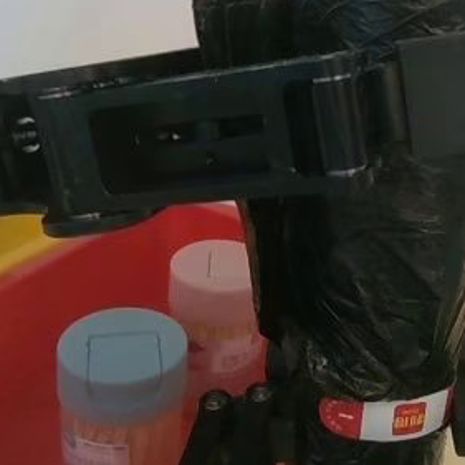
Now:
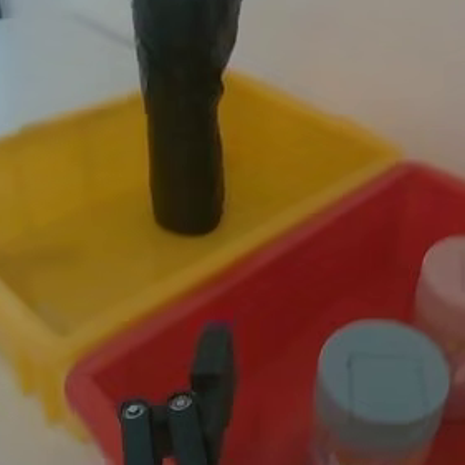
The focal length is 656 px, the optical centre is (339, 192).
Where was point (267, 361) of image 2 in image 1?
[30, 388]
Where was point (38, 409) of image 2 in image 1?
out of view
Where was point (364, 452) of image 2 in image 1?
[107, 421]
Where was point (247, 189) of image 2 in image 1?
[15, 240]
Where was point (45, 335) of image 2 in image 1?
out of view
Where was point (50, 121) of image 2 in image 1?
out of view
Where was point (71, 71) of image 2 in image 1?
out of view
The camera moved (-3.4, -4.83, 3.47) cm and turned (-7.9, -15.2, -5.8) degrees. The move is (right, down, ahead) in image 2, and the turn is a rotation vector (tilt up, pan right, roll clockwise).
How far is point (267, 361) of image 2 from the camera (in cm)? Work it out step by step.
Match in image 1: (30, 388)
Lens distortion: small
With the camera's turn undone = (30, 388) rotated by (7.9, 15.2, 5.8) degrees = (217, 260)
Disparity in y = 260 - 361 = -101 px
Pixels from centre = 260 - 192 = 68 px
Depth = (focal length * move down - pixels from centre * move ahead) / disparity = (656 * (-4.83) - 68 * 3.47) / (-101) = (-3168.48 - 235.96) / (-101) = -3404.44 / (-101) = 33.7 cm
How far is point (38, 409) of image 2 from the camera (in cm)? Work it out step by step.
Match in image 1: out of view, so can't triangulate
Estimated depth ≈ 30.9 cm
